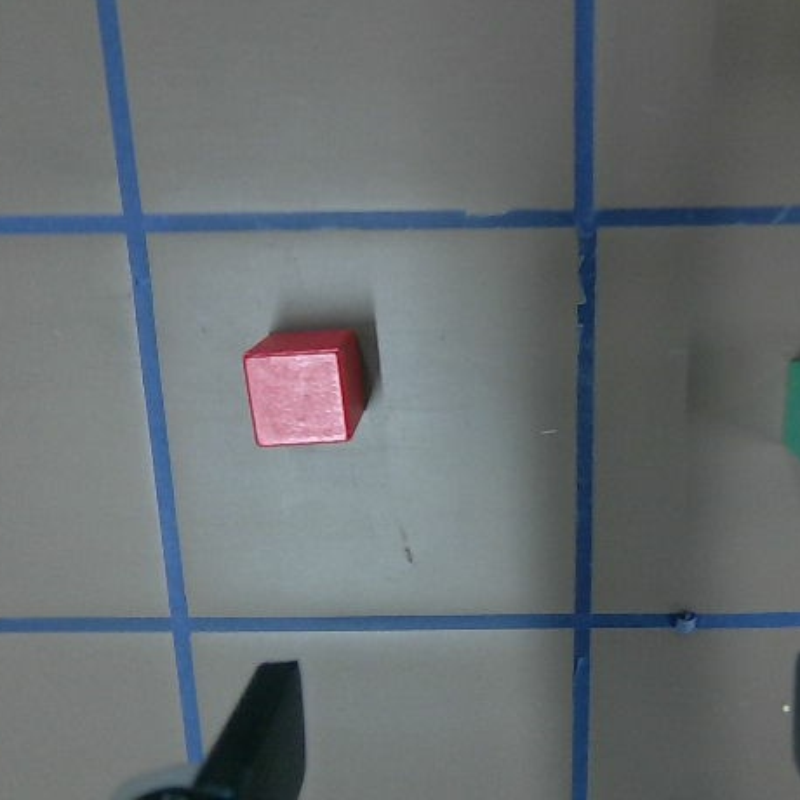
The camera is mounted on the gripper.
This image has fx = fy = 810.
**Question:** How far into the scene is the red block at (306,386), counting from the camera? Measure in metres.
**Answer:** 0.403m

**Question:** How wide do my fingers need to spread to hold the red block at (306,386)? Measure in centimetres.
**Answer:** 6.3cm

